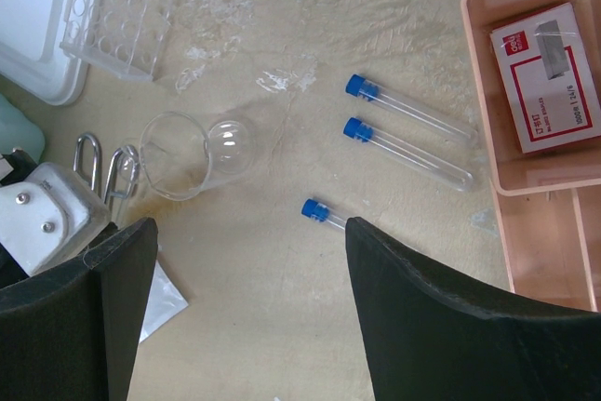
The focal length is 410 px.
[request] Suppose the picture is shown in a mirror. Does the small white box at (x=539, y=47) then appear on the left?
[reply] Yes
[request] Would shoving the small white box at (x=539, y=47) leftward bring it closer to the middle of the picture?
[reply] Yes
